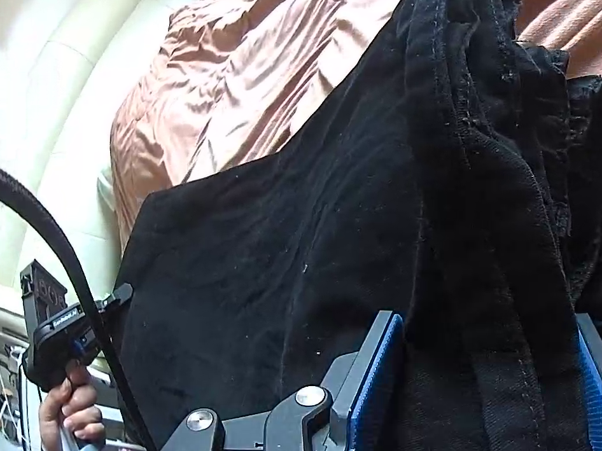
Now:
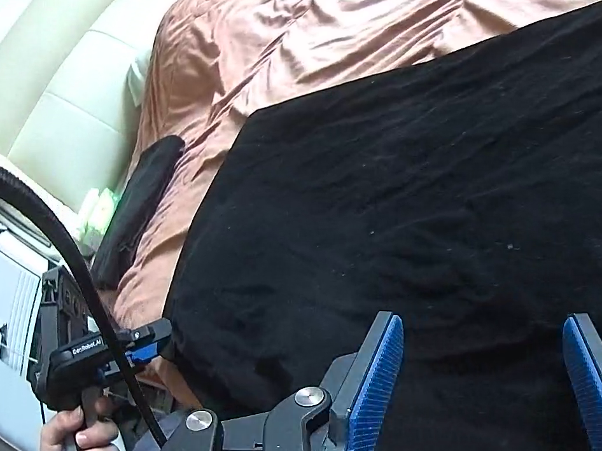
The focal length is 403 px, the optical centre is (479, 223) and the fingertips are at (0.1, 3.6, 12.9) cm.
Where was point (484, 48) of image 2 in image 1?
[312, 124]
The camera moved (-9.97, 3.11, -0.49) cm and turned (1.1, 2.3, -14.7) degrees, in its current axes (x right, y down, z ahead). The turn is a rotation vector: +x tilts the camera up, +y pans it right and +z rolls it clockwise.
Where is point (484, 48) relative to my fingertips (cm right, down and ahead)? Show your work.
Match in image 1: (312, 124)
Lens distortion: too large to triangulate
Estimated depth ≈ 23.1 cm
Right of the camera ≈ 0.3 cm
Down from the camera ≈ -10.8 cm
From the fingertips = (right, down, depth) - fingertips = (0.3, -10.8, 23.1) - (0.1, 3.6, 12.9) = (0.2, -14.4, 10.2) cm
Would closing now pinch that exact spot? no
